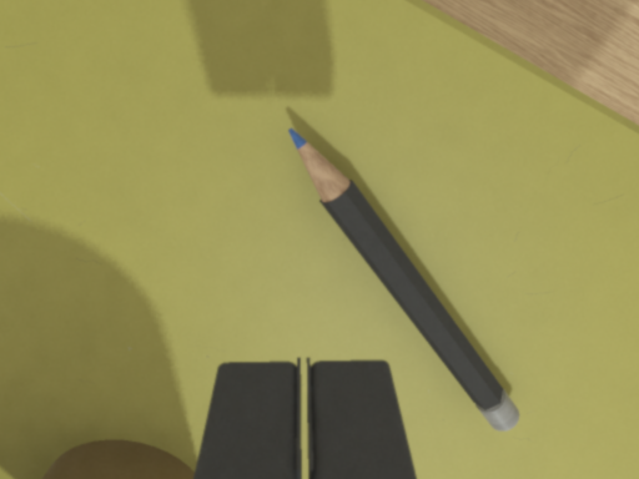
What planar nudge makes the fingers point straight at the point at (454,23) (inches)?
right: 1.5, then up: 2.3

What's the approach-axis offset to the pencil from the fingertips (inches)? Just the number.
1.8

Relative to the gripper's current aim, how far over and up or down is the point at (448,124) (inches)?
right: 1.5, then up: 1.3

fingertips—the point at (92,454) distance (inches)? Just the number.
4.9

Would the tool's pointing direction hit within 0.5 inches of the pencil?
no

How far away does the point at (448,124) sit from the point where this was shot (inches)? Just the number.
5.0

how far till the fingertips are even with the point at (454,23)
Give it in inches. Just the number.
2.2

